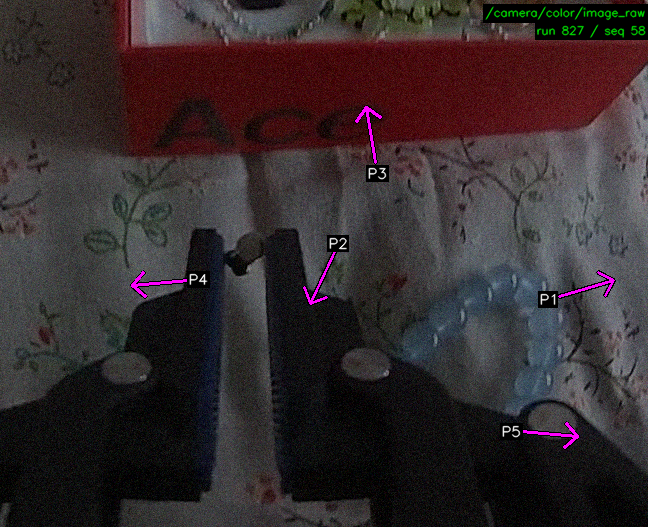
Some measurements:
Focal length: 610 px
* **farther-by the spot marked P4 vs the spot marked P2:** 3in.
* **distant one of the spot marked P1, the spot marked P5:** The spot marked P1.
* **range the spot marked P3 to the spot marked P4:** 3in.
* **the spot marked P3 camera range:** 7in.
